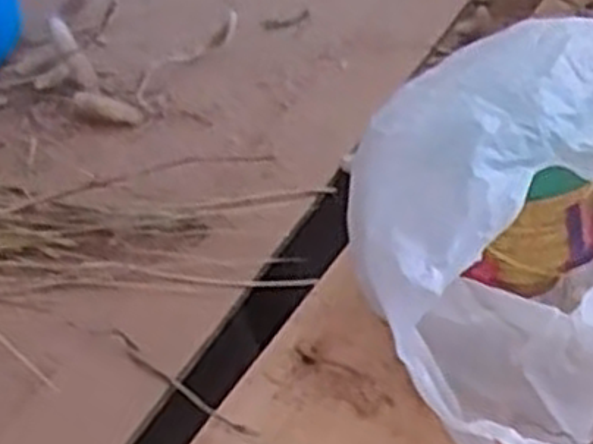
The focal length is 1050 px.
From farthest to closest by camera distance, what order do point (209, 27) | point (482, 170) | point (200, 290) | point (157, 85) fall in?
point (209, 27)
point (157, 85)
point (200, 290)
point (482, 170)

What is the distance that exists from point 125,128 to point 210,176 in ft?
0.30

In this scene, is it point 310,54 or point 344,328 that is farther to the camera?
point 310,54

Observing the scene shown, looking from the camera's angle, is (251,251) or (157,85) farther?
(157,85)

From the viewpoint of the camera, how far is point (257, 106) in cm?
69.9

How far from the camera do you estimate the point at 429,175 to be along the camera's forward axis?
0.45 metres

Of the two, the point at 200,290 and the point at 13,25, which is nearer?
the point at 200,290

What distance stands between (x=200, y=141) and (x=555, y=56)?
0.856ft

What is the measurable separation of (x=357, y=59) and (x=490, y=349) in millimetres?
295

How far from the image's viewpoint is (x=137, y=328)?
562 millimetres

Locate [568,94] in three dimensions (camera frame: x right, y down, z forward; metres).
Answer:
(0.126, -0.059, 0.477)

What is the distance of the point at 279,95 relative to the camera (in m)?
0.70

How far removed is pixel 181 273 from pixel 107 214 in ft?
0.20

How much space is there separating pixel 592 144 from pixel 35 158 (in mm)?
368

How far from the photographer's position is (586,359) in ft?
1.54

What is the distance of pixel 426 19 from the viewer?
2.487ft

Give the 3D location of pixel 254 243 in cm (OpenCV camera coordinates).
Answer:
(-2.3, 1.3, 60.1)

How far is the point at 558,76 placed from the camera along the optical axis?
0.48 metres

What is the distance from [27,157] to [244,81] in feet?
0.49

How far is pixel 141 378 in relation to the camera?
0.53 m

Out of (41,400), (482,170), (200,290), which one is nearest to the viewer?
(482,170)

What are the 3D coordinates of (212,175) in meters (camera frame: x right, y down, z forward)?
(-0.050, -0.028, 0.642)

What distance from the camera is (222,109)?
70.3 cm
